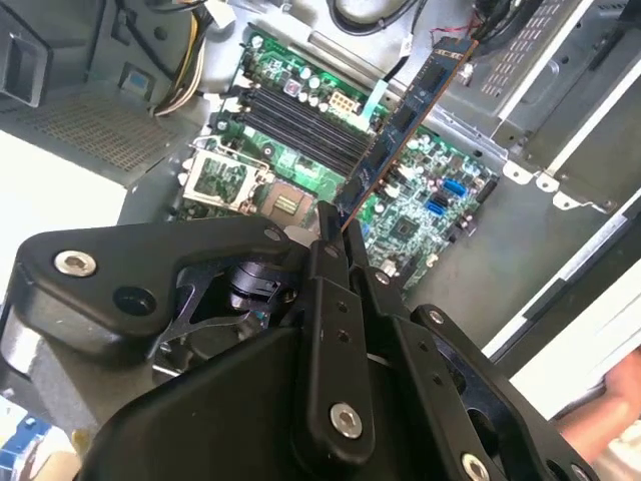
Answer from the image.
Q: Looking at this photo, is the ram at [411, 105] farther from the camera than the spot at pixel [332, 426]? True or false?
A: true
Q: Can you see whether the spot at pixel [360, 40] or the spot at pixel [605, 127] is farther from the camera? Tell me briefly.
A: The spot at pixel [360, 40].
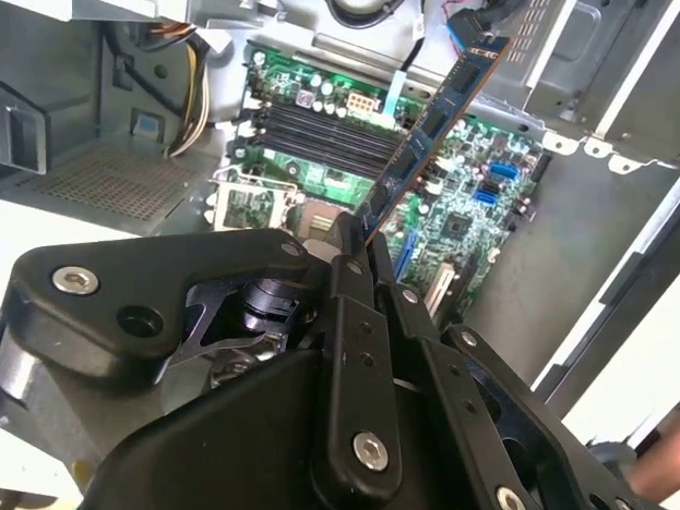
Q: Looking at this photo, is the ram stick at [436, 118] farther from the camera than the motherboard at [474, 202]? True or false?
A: false
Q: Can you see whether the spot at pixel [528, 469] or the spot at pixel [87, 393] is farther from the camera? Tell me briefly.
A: The spot at pixel [528, 469].
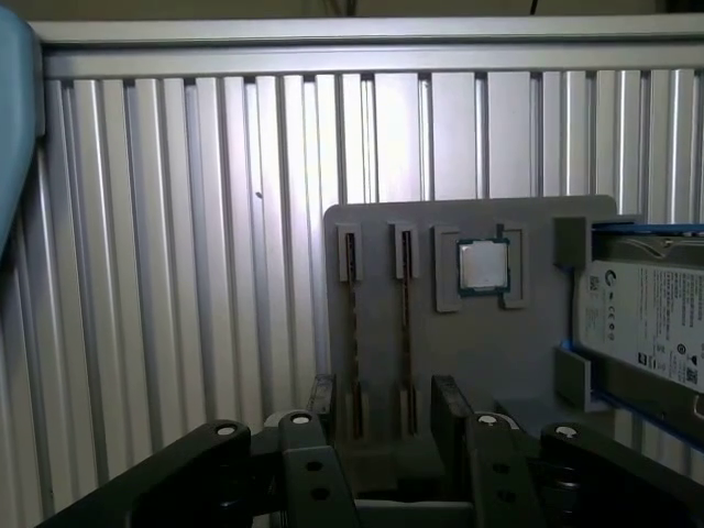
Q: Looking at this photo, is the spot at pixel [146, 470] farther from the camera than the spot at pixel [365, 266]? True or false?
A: false
